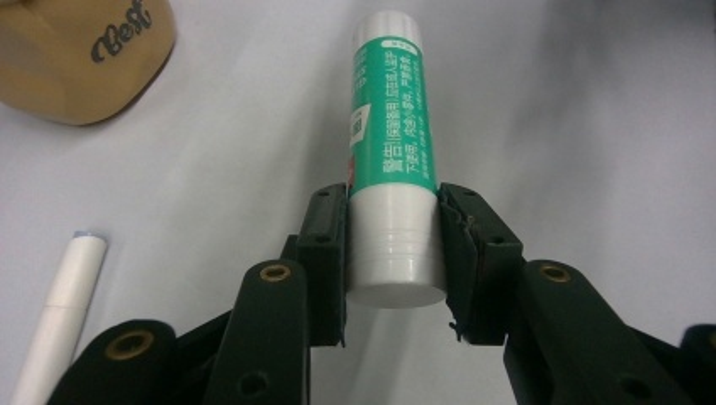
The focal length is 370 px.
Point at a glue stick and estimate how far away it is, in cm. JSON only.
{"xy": [395, 267], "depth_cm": 7.3}
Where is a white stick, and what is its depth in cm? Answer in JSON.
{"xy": [48, 360], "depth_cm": 12.3}
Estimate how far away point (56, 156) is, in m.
0.162
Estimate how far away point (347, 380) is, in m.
0.135
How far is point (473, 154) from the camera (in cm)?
17.2
